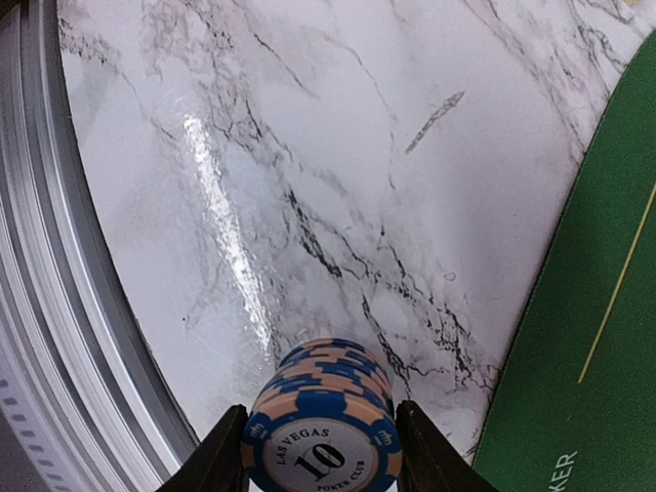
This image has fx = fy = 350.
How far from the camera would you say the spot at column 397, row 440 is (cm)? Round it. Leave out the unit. 7
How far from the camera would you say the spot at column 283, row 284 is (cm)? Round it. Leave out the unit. 11
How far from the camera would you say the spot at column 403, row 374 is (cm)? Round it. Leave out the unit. 11
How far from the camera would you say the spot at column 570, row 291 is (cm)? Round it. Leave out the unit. 10
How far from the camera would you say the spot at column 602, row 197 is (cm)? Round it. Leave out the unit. 10
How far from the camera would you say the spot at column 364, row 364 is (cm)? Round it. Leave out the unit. 10
